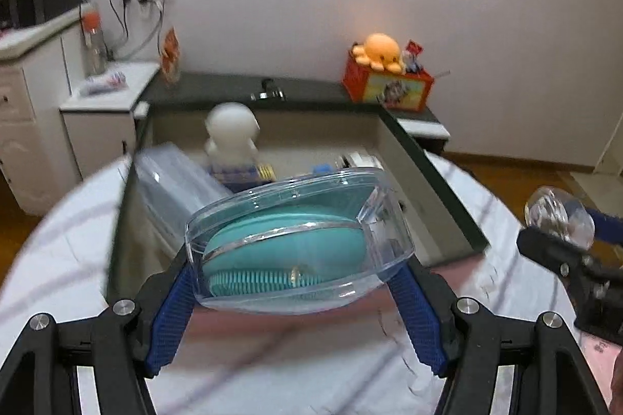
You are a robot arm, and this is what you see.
the white figurine at pixel 233,127 width, estimated: 0.046 metres.
the white figurine at pixel 233,127 distance from viewpoint: 0.284 metres.
